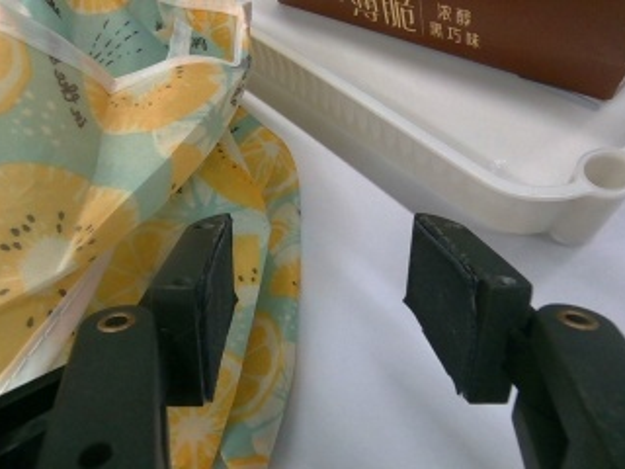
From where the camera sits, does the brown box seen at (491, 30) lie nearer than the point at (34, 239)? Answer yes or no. No
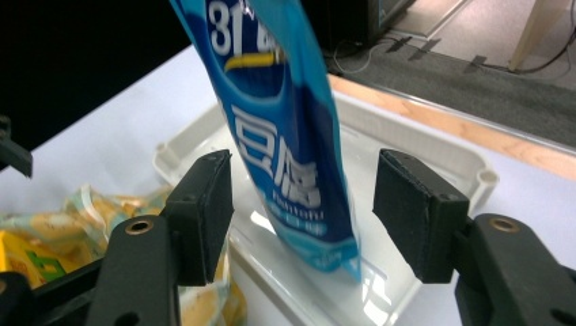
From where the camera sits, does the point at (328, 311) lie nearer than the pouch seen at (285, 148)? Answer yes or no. No
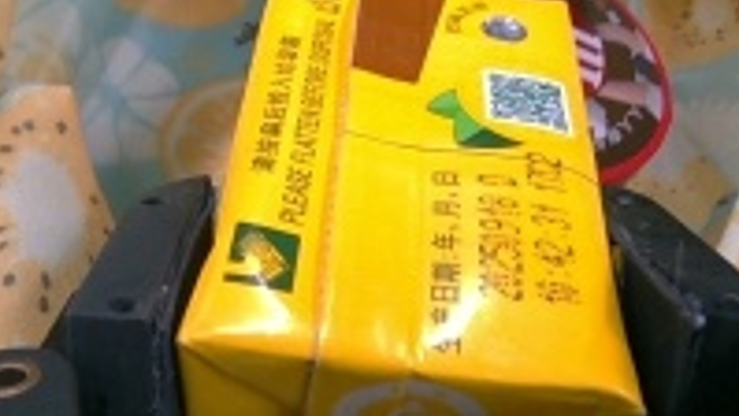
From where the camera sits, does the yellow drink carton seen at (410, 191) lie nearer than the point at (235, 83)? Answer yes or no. Yes
